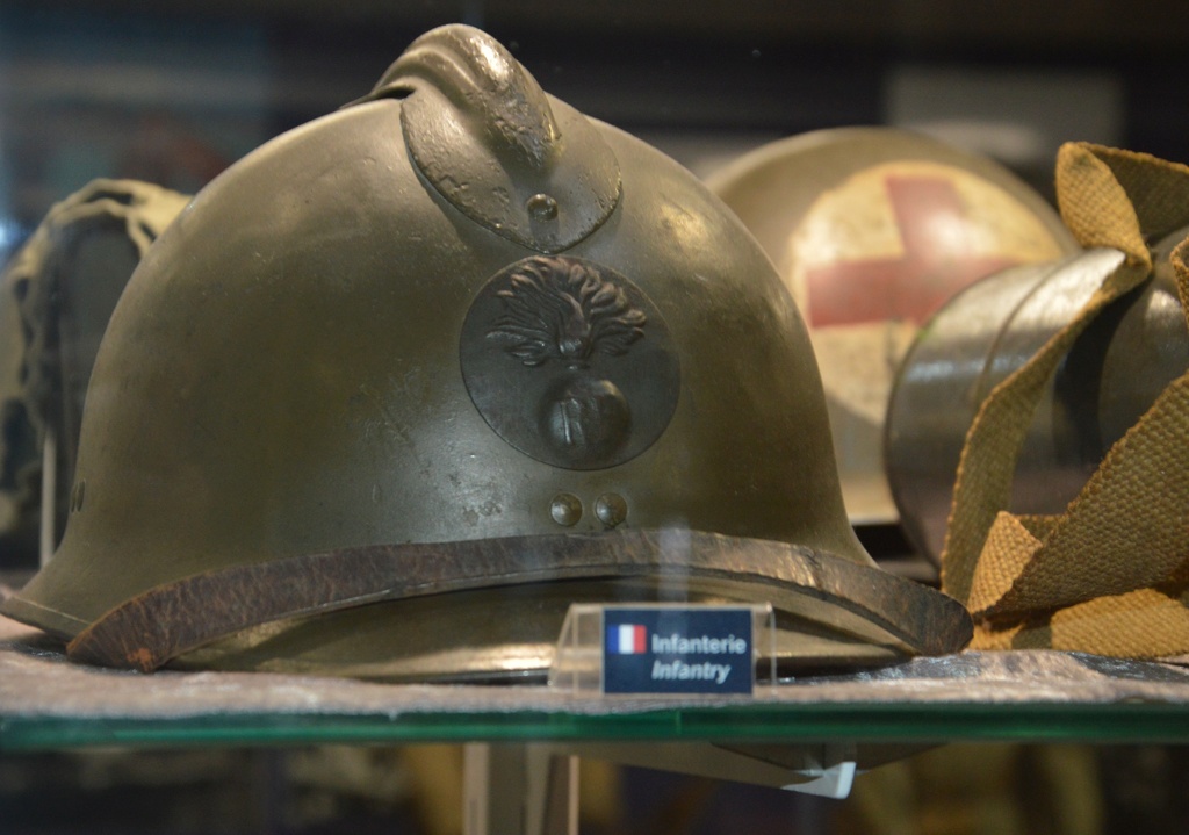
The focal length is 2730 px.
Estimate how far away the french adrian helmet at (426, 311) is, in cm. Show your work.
Edges: (0, 608), (962, 608)
Actual span ≈ 22.5 cm
Apparent span = 962 − 0 = 962 px
Depth = focal length × actual span ÷ apparent span = 2730 × 22.5 ÷ 962 = 63.9 cm
